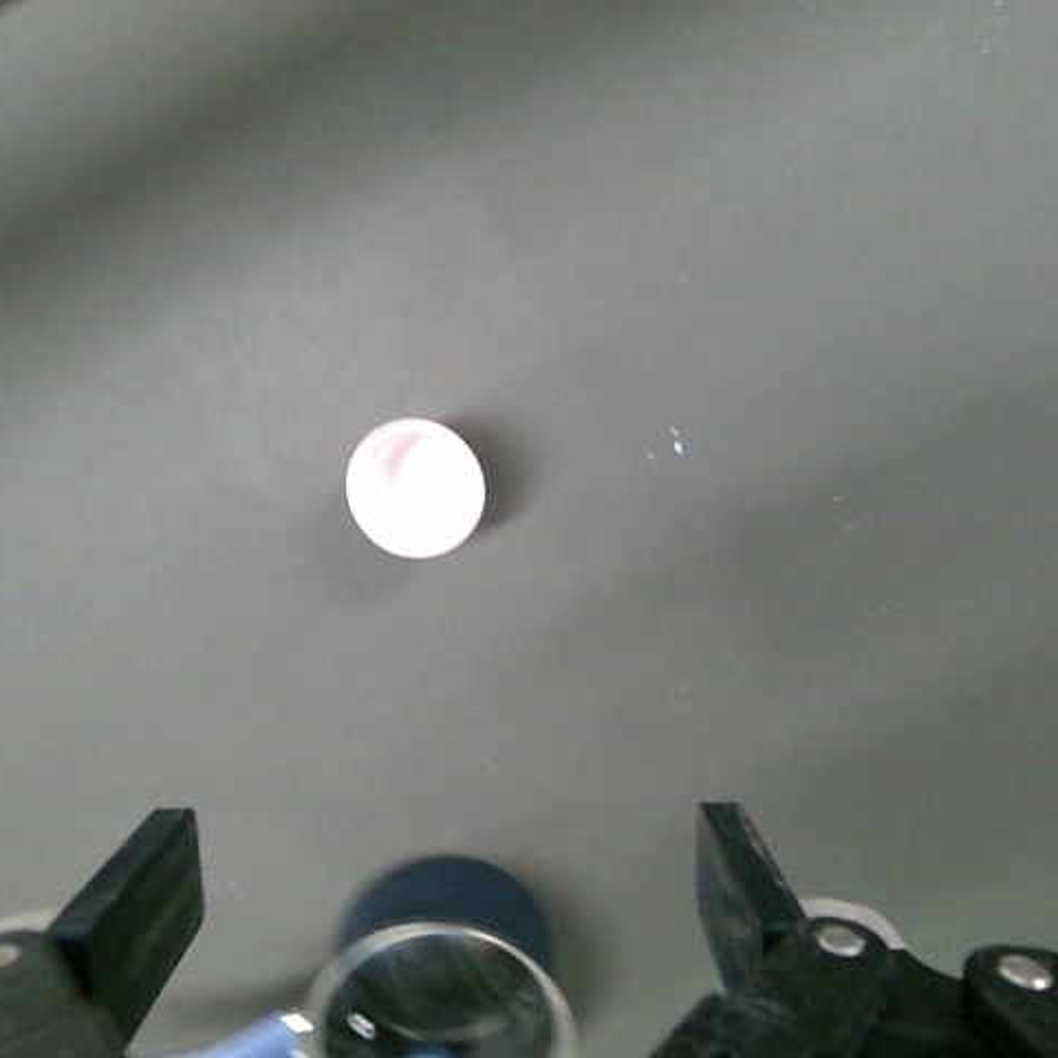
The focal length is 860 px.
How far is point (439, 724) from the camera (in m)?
0.597
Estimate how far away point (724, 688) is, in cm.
59.3
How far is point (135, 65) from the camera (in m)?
0.513
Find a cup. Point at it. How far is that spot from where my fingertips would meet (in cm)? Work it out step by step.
Where the fingertips would meet: pixel (451, 861), depth ≈ 16.4 cm
Cup: pixel (415, 490), depth ≈ 53.7 cm
Forward = object depth - fingertip depth = 53.7 - 16.4 = 37.3 cm
Right of the fingertips ≈ -4.6 cm
Down from the fingertips ≈ -9.2 cm
Straight-line distance = √(forward² + right² + down²) = √(37.3² + (-4.6)² + (-9.2)²) = 38.7 cm
